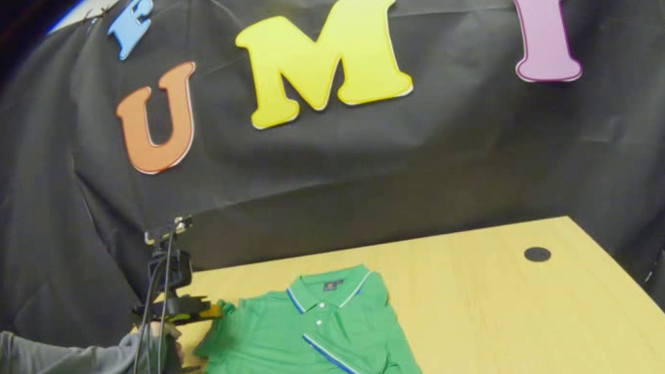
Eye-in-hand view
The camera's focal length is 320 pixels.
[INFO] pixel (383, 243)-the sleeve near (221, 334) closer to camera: the sleeve near (221, 334)
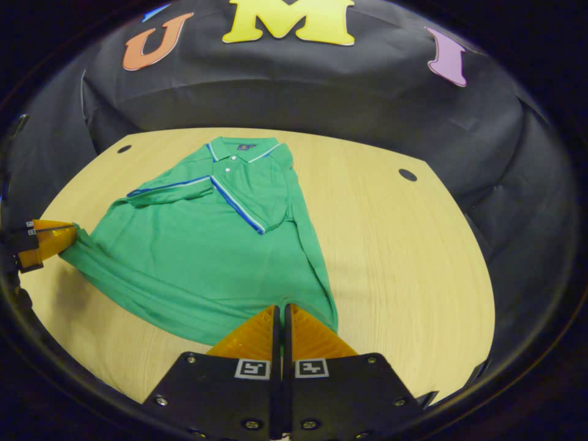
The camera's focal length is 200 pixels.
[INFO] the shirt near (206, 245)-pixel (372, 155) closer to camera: the shirt near (206, 245)
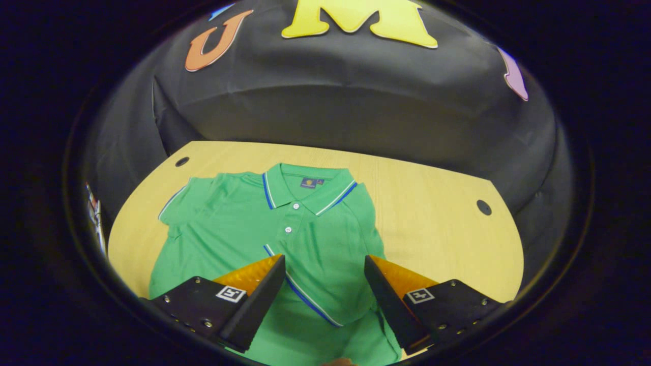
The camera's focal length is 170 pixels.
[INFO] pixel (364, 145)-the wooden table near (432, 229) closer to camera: the wooden table near (432, 229)
